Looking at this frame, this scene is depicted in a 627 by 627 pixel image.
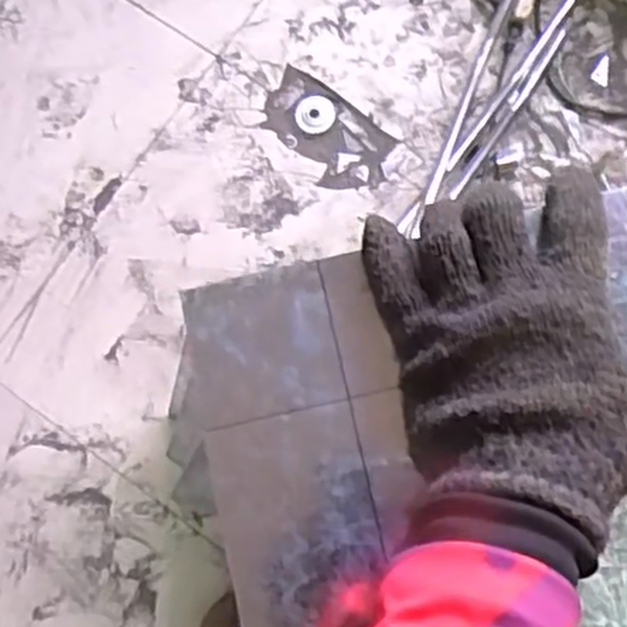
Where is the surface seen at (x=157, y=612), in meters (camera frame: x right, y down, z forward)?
(-0.219, 0.420, 1.143)

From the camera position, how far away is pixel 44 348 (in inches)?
45.92

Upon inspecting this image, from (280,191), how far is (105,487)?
50.1cm

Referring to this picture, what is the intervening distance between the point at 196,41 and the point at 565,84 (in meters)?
0.57

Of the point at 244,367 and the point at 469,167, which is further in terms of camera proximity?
the point at 469,167

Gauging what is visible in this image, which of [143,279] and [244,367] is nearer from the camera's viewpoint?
[244,367]

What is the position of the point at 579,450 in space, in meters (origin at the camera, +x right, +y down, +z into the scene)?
(0.106, 0.055, 0.326)

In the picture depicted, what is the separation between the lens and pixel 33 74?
1220 mm

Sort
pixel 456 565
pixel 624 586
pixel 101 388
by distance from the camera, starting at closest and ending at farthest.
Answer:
1. pixel 456 565
2. pixel 624 586
3. pixel 101 388

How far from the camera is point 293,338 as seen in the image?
0.39 m

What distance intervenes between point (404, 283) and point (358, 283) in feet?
0.10

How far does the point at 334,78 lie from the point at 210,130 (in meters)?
0.21

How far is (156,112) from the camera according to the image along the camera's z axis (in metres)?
1.22

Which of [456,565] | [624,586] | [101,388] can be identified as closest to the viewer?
[456,565]

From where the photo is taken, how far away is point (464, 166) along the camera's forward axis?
1.19 metres

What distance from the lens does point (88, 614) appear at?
3.721 ft

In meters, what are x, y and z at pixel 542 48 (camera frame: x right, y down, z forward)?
(0.348, -0.402, 1.235)

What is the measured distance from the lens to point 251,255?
3.963 ft

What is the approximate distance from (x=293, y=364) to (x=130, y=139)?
0.92 meters

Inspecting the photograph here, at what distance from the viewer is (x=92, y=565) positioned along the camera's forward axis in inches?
45.03

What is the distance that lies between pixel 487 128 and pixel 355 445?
93.6 centimetres

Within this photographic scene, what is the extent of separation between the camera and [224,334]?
393 mm

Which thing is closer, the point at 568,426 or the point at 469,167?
the point at 568,426
